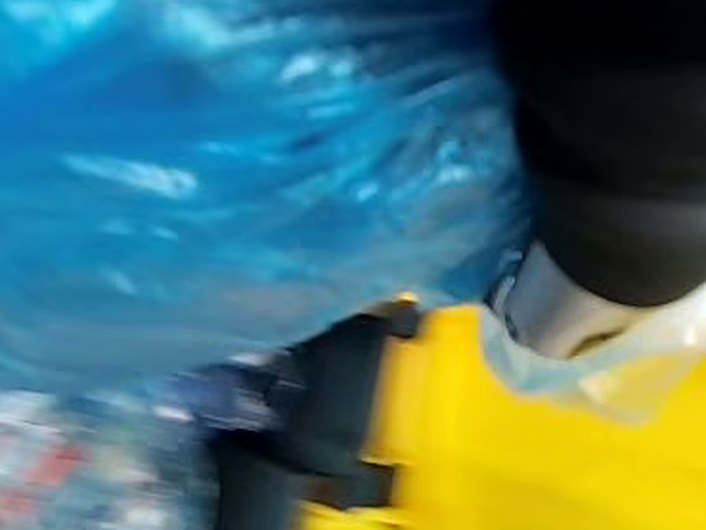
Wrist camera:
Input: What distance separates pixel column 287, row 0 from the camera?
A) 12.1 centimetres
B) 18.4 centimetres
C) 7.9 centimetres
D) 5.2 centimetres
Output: C)
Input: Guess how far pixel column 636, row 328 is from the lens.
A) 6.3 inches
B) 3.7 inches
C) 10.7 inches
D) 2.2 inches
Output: B)
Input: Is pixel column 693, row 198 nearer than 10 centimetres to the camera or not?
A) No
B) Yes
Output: B)
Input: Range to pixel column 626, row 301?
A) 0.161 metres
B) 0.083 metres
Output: B)
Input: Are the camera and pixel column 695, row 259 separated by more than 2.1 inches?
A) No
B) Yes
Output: B)
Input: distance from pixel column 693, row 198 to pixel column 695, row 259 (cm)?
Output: 1.0 centimetres.
